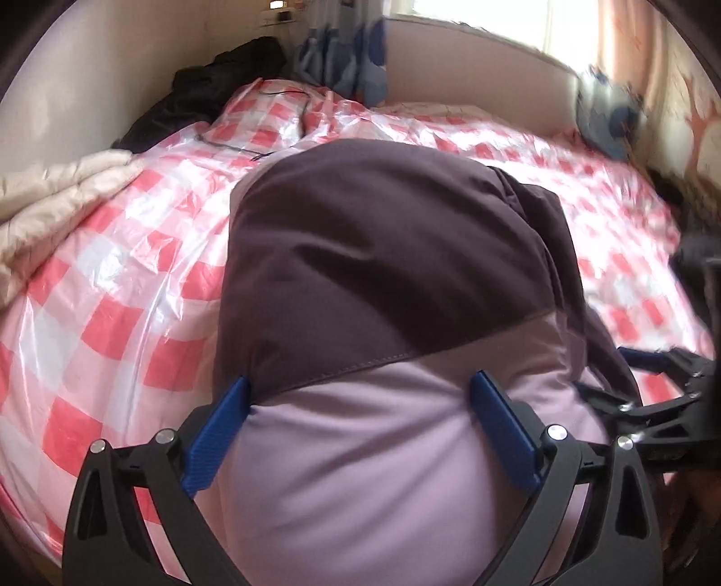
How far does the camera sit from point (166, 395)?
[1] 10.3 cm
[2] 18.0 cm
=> 2
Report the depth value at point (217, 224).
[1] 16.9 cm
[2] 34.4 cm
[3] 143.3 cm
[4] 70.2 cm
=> 2
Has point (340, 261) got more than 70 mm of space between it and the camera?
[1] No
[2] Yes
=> 2
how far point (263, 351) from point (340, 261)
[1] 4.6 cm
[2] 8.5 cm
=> 1
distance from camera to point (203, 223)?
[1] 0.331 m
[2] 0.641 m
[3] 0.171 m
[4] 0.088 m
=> 1
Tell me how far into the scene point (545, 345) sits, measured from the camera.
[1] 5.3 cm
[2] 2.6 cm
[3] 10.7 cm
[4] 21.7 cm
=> 3
